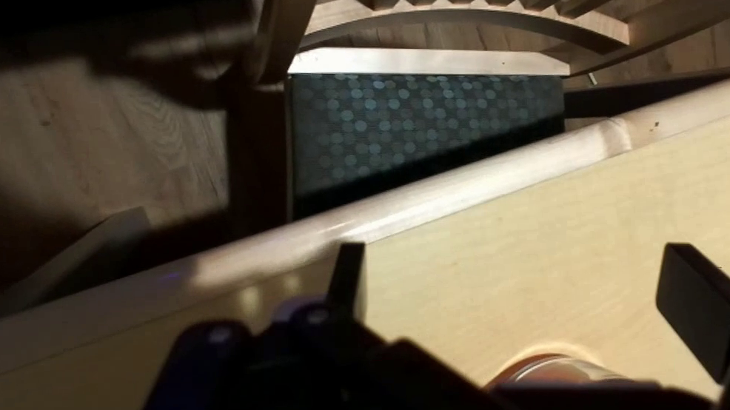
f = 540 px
Report the depth value at the spot at pixel x=300, y=155. Approx. 0.686 m.
Report the depth value at the spot at pixel x=138, y=214. Approx. 1.080 m.
Report the depth value at the spot at pixel x=583, y=258. Approx. 0.422 m.
Report the depth value at the spot at pixel x=119, y=66. Approx. 1.061 m.
